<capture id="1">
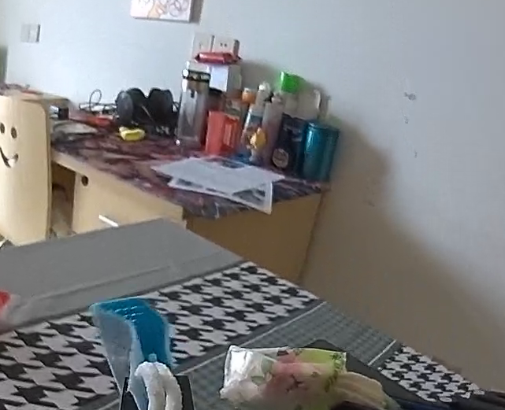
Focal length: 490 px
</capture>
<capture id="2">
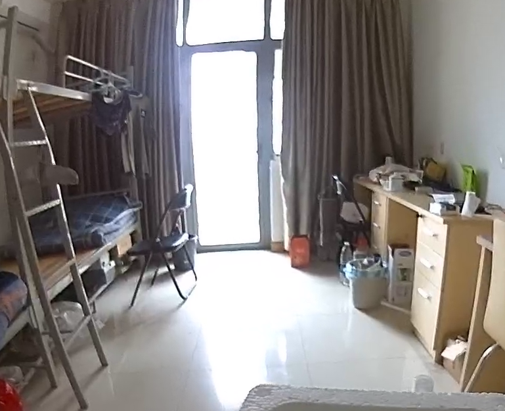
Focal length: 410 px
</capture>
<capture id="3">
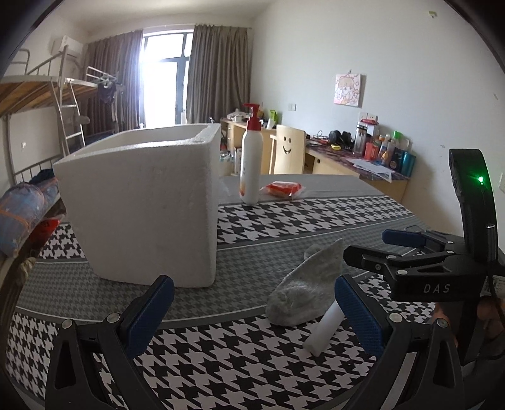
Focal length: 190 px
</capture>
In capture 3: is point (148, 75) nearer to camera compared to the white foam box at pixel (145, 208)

No

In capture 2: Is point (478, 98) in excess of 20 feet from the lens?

No

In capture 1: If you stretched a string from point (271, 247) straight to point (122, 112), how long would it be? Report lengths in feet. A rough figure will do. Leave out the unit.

2

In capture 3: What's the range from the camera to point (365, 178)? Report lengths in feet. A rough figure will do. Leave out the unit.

2

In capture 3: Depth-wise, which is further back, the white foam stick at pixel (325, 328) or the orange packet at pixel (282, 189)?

orange packet

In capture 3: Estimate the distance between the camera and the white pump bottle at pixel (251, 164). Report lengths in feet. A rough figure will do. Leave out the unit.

1

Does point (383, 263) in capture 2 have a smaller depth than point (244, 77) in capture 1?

No

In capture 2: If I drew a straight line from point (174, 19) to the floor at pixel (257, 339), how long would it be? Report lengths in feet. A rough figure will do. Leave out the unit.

10

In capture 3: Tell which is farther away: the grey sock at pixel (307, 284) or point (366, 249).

grey sock at pixel (307, 284)

